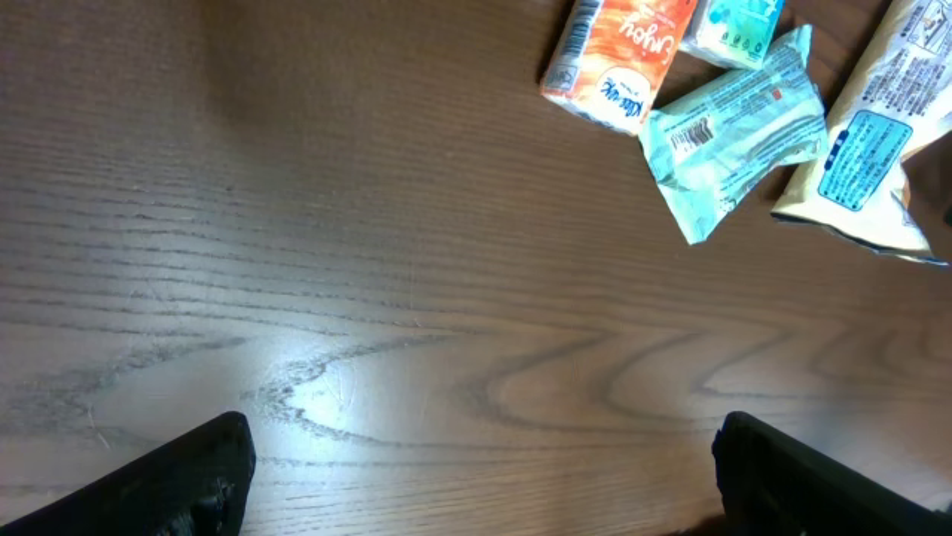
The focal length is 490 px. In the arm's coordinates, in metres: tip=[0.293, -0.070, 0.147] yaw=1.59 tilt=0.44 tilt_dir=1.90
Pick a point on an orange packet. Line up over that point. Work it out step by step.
Orange packet: pixel (616, 49)
Where the gripper would land: (344, 241)
Gap right in the picture ≈ 0.123 m
Gap up in the picture ≈ 0.088 m
Picture right, in the arm's axes = (cos(yaw), sin(yaw)) = (cos(1.59), sin(1.59)) = (-0.019, 1.000)
Picture up, in the arm's axes = (-sin(yaw), cos(yaw)) = (-1.000, -0.019)
Move = gap right × picture right + gap up × picture up = 0.123 × (-0.019, 1.000) + 0.088 × (-1.000, -0.019) = (-0.090, 0.121) m
Goal = tip + move = (0.293, -0.070) + (-0.090, 0.121) = (0.203, 0.051) m
Length of the move = √((-0.090)² + 0.121²) = 0.151 m
Lined up before the move (within 0.02 m)? 0.151 ≥ 0.02, so no
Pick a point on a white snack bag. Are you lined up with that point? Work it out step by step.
White snack bag: pixel (890, 113)
Where the gripper would land: (344, 241)
Gap right in the picture ≈ 0.340 m
Gap up in the picture ≈ 0.062 m
Picture right, in the arm's axes = (cos(yaw), sin(yaw)) = (cos(1.59), sin(1.59)) = (-0.019, 1.000)
Picture up, in the arm's axes = (-sin(yaw), cos(yaw)) = (-1.000, -0.019)
Move = gap right × picture right + gap up × picture up = 0.340 × (-0.019, 1.000) + 0.062 × (-1.000, -0.019) = (-0.068, 0.339) m
Goal = tip + move = (0.293, -0.070) + (-0.068, 0.339) = (0.225, 0.269) m
Length of the move = √((-0.068)² + 0.339²) = 0.346 m
Lined up (within 0.02 m)? 0.346 ≥ 0.02, so no
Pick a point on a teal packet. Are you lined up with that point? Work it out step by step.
Teal packet: pixel (741, 127)
Where the gripper would land: (344, 241)
Gap right in the picture ≈ 0.212 m
Gap up in the picture ≈ 0.054 m
Picture right, in the arm's axes = (cos(yaw), sin(yaw)) = (cos(1.59), sin(1.59)) = (-0.019, 1.000)
Picture up, in the arm's axes = (-sin(yaw), cos(yaw)) = (-1.000, -0.019)
Move = gap right × picture right + gap up × picture up = 0.212 × (-0.019, 1.000) + 0.054 × (-1.000, -0.019) = (-0.058, 0.211) m
Goal = tip + move = (0.293, -0.070) + (-0.058, 0.211) = (0.235, 0.141) m
Length of the move = √((-0.058)² + 0.211²) = 0.219 m
Lined up (within 0.02 m)? 0.219 ≥ 0.02, so no
